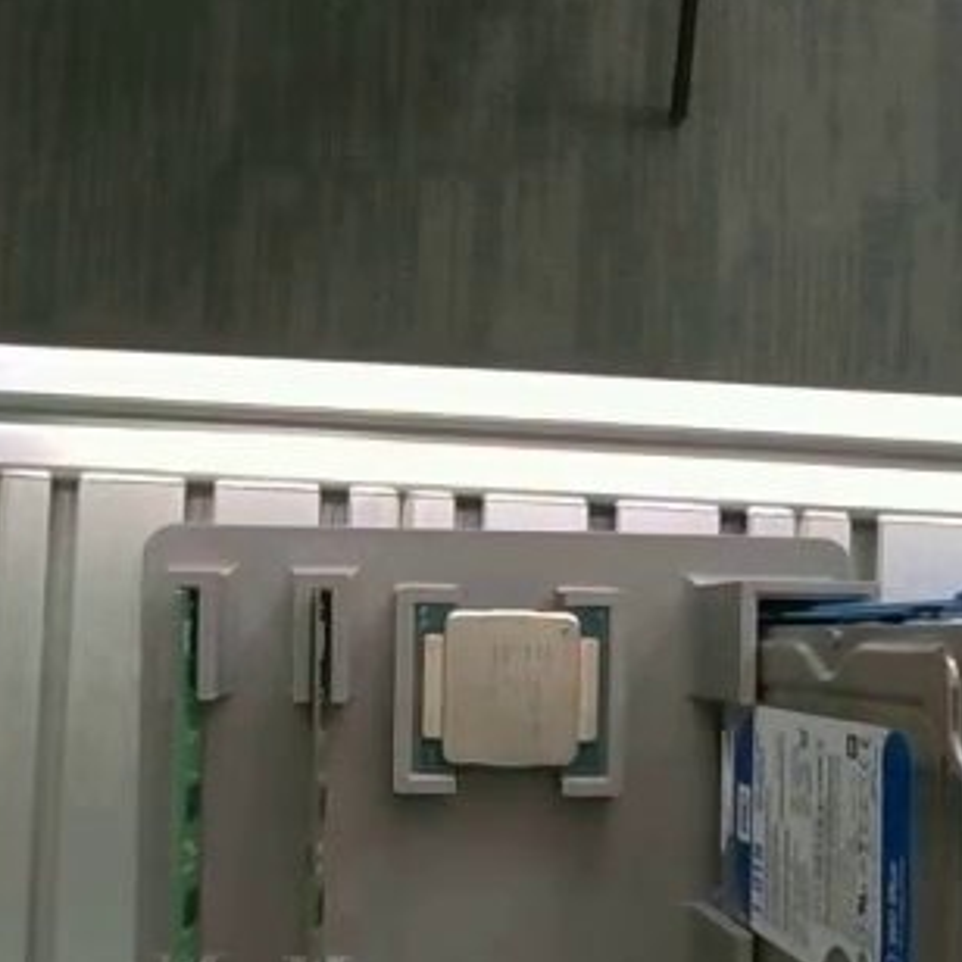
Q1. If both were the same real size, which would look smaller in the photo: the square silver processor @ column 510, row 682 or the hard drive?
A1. the square silver processor

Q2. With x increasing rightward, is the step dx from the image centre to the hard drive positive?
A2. yes

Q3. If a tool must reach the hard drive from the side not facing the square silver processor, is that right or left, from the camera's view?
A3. right

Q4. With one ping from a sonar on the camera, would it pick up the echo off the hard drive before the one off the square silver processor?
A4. yes

